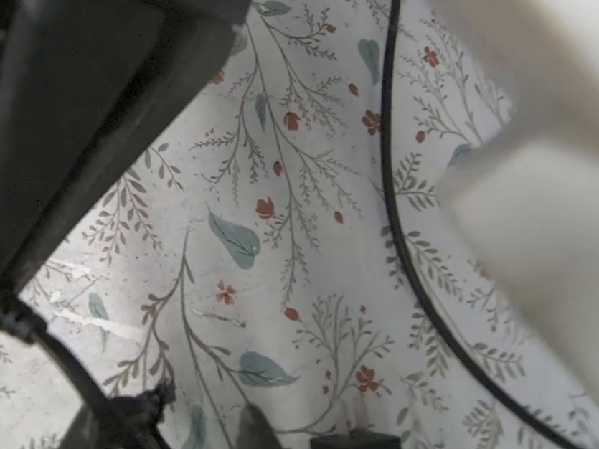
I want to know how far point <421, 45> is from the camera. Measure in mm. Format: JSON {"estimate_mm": 368}
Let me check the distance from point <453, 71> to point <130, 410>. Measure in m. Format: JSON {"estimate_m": 0.314}
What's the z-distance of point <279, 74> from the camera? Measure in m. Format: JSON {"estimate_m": 0.295}
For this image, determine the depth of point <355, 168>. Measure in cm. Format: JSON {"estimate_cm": 31.0}
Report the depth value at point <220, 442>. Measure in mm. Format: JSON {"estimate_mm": 231}
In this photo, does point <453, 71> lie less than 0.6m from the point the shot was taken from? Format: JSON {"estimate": true}
